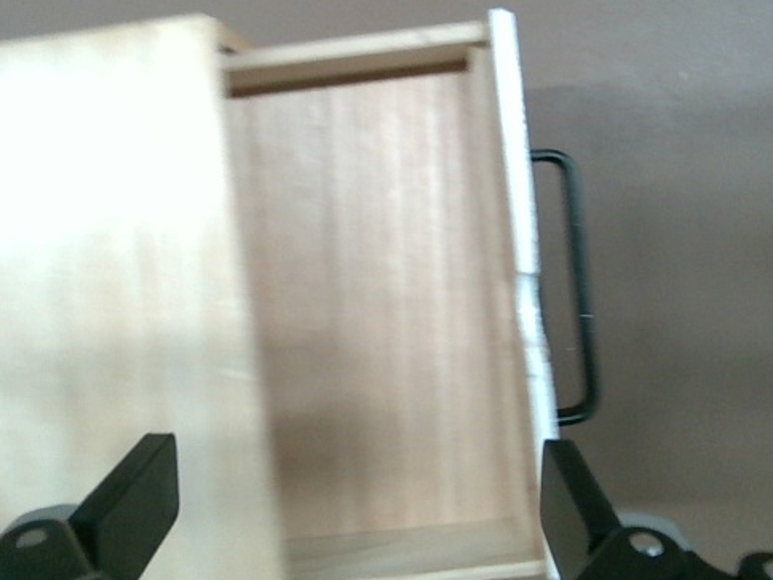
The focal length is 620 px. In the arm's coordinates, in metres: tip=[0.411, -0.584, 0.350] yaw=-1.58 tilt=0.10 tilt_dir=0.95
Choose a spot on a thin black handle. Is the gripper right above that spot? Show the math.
Thin black handle: pixel (577, 413)
Going straight down, the gripper lands at: (413, 325)
Gap right in the image ≈ 0.122 m
Gap up in the image ≈ -0.088 m
Image right, in the arm's axes = (cos(yaw), sin(yaw)) = (cos(-1.58), sin(-1.58)) = (-0.009, -1.000)
Image up, in the arm's axes = (-sin(yaw), cos(yaw)) = (1.000, -0.009)
Move = gap right × image right + gap up × image up = 0.122 × (-0.009, -1.000) + (-0.088) × (1.000, -0.009) = (-0.089, -0.121) m
Target = tip + move = (0.411, -0.584) + (-0.089, -0.121) = (0.322, -0.705) m
Length of the move = √((-0.089)² + (-0.121)²) = 0.150 m
Lined up (within 0.02 m)? 0.150 ≥ 0.02, so no
